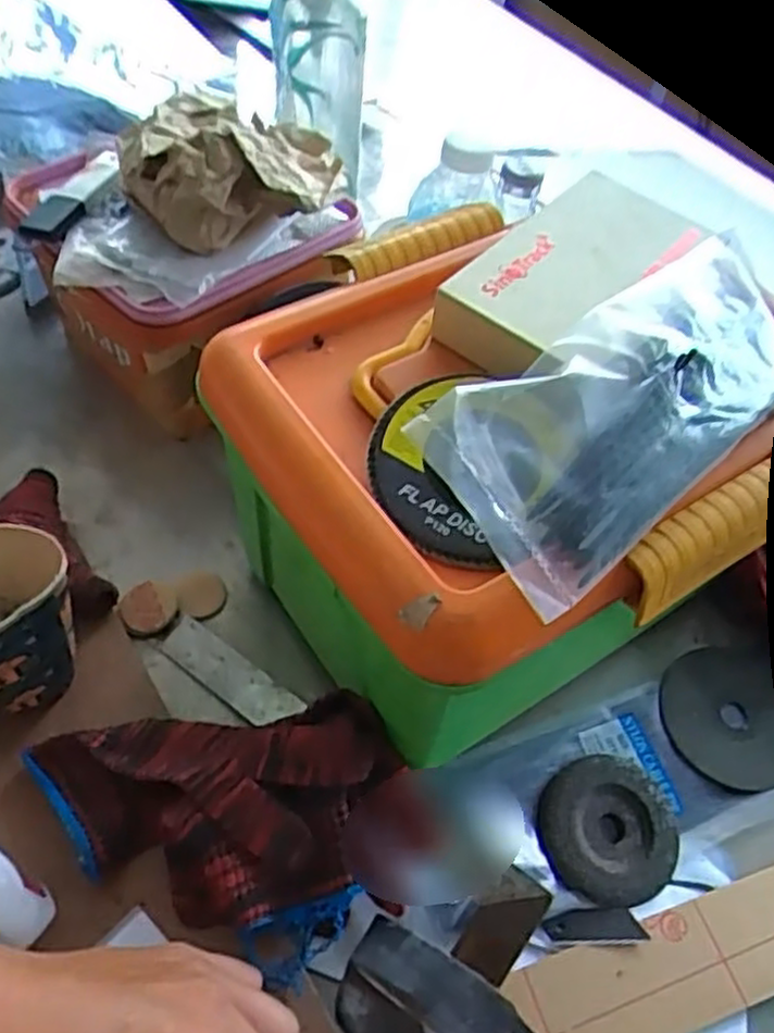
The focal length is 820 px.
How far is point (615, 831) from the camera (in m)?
0.44
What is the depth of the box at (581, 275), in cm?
40.1
